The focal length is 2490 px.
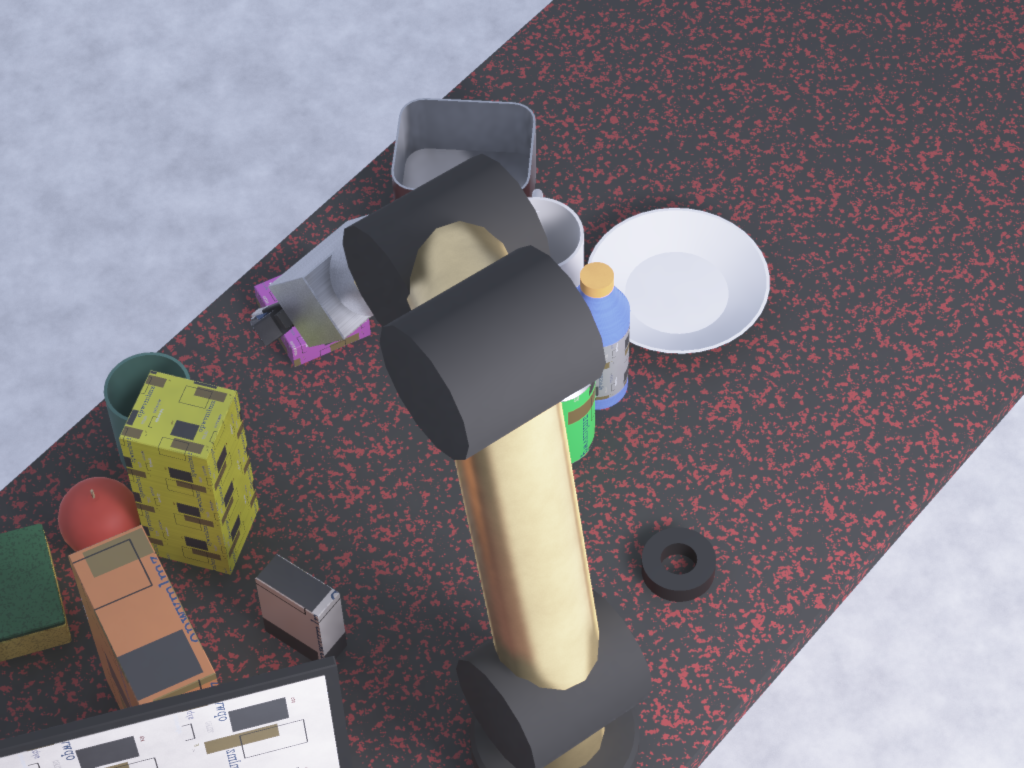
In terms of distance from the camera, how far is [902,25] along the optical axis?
2561 mm

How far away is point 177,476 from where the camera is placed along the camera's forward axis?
2.081 m

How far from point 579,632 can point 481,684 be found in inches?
4.06

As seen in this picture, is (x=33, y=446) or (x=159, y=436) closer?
(x=159, y=436)

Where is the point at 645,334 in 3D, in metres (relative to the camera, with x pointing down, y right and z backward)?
(-0.046, 0.124, -2.325)

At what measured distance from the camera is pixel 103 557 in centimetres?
196.8

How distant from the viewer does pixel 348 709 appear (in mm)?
2114

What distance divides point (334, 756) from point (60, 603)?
49.7 centimetres

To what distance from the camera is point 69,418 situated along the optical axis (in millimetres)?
3190

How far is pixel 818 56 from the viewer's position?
99.92 inches

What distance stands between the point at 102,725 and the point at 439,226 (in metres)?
0.448

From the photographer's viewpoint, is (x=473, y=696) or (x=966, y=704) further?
(x=966, y=704)

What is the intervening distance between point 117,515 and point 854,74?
887 mm

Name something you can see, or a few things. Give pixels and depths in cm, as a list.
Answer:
- box (138, 622): 193.3 cm

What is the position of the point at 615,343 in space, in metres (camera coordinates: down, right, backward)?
(-0.036, 0.092, -2.214)

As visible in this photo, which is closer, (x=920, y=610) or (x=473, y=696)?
(x=473, y=696)

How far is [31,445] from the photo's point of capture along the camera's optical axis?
3.167 meters

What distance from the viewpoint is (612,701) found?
1.961m
